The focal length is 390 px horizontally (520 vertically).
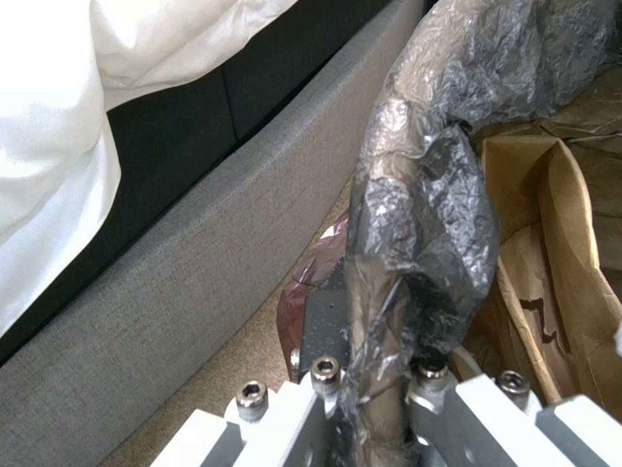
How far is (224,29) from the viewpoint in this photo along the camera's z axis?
0.411m

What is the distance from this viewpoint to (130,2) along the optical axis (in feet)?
0.998

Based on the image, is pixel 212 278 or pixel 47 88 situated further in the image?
pixel 212 278

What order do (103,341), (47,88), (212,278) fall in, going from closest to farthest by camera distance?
1. (47,88)
2. (103,341)
3. (212,278)

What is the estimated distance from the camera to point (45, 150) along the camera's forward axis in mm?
269

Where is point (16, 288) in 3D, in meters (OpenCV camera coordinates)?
(-0.216, 0.030, 0.291)

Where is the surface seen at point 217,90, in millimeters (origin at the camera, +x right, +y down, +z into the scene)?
(-111, -128, 470)

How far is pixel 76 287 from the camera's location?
0.402 metres

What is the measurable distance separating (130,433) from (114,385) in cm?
7.8

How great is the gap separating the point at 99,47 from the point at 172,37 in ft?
0.221

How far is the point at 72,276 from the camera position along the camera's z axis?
39.4 cm

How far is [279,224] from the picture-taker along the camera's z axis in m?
0.672

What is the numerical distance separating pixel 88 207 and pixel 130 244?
141 mm

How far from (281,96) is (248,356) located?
1.031 ft

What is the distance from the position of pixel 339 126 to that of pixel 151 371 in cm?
45.2

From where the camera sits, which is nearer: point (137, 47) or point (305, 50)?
point (137, 47)

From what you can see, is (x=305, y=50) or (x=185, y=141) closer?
(x=185, y=141)

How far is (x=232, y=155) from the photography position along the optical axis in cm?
52.8

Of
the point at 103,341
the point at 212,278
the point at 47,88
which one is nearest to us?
the point at 47,88

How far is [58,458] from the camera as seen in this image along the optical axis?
0.446m

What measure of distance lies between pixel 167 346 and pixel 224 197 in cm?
17.1

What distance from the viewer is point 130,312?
461 mm

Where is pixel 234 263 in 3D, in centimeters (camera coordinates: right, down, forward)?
(-11.7, 3.5, 60.0)
